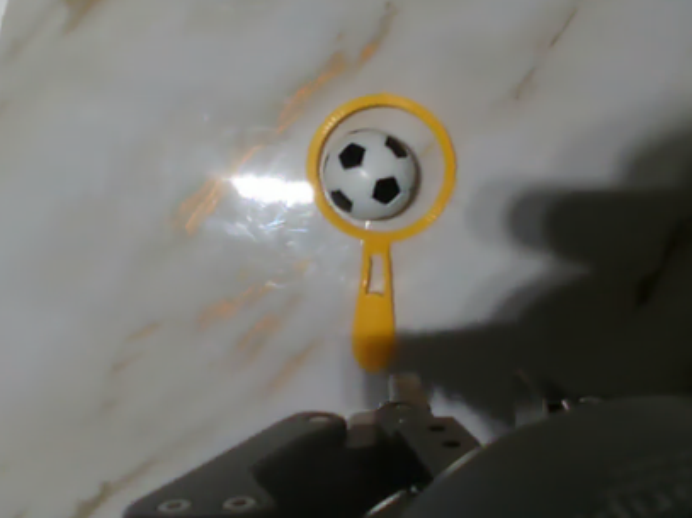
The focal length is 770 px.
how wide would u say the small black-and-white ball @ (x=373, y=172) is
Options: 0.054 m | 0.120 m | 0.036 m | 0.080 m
0.036 m

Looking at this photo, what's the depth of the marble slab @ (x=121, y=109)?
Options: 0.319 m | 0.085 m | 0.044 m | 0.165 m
0.319 m

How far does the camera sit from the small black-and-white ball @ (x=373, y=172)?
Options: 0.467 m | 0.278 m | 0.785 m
0.278 m

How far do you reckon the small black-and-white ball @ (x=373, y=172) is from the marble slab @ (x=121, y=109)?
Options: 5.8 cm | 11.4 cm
11.4 cm

